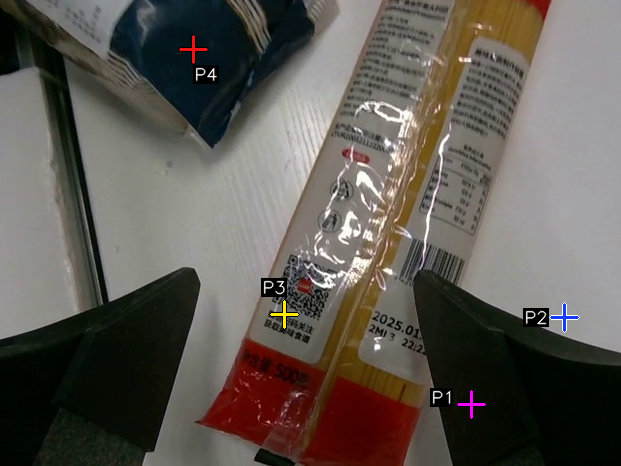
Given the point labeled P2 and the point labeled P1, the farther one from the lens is the point labeled P2.
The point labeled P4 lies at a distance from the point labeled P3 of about 12.0 centimetres.
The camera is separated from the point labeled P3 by 16.6 centimetres.
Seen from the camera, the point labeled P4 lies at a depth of 16.1 centimetres.
